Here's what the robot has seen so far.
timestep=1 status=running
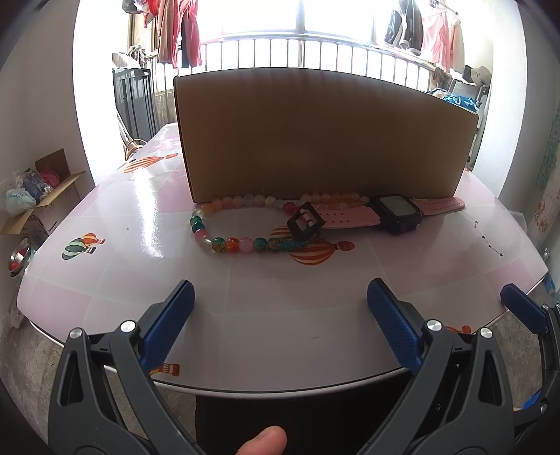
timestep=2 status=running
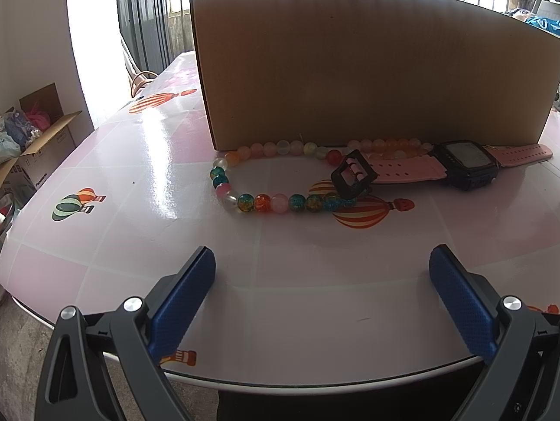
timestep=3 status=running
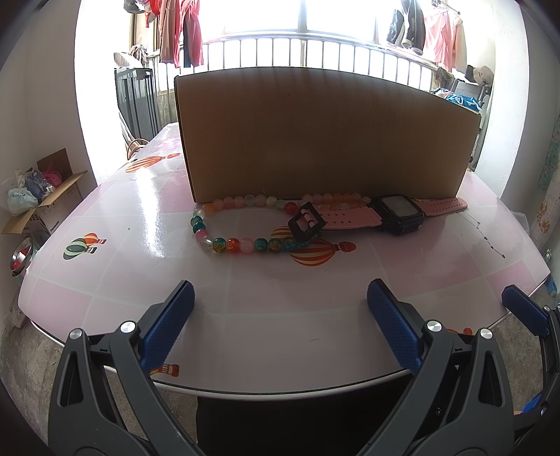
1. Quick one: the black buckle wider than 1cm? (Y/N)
Y.
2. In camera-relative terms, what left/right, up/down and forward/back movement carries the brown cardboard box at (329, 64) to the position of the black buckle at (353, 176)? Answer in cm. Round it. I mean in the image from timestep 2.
Right: 2cm, down: 8cm, back: 0cm.
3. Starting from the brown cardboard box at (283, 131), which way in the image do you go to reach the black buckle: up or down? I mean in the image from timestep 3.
Down.
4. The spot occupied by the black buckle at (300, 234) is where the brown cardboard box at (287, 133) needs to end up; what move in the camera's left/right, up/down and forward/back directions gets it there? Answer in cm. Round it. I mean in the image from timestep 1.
Right: 1cm, down: 9cm, back: 1cm.
